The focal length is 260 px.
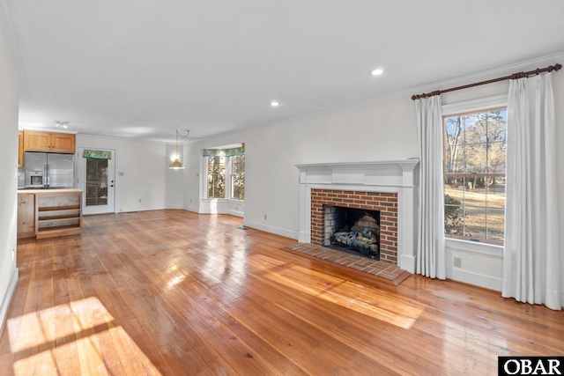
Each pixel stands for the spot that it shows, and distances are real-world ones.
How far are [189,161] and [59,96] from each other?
504 cm

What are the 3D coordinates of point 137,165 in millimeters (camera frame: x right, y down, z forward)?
(-4891, -743, 8797)

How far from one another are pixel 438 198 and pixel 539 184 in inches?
36.8

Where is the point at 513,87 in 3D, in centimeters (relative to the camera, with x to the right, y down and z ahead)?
(249, -108, 281)

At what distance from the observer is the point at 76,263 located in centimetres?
377

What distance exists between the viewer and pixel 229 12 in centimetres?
202

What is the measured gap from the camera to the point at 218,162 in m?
8.81

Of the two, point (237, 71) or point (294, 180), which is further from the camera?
point (294, 180)

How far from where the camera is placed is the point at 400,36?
7.63ft

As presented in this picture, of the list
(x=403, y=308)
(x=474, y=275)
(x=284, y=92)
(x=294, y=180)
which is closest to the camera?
(x=403, y=308)

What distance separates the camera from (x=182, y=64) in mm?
2959

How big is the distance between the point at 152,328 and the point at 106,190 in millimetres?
7671

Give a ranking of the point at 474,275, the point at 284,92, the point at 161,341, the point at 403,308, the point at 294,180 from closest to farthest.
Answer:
1. the point at 161,341
2. the point at 403,308
3. the point at 474,275
4. the point at 284,92
5. the point at 294,180

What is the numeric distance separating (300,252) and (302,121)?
259 cm

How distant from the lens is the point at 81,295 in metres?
2.77

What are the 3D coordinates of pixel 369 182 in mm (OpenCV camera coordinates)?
(1341, -81, 3986)

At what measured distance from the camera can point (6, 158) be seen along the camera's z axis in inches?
98.4

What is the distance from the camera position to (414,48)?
2543 mm

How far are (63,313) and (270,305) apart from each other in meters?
1.91

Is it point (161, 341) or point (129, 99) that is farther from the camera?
point (129, 99)

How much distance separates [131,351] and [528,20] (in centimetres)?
397

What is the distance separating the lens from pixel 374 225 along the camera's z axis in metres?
4.36

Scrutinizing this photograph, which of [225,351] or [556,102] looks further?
[556,102]
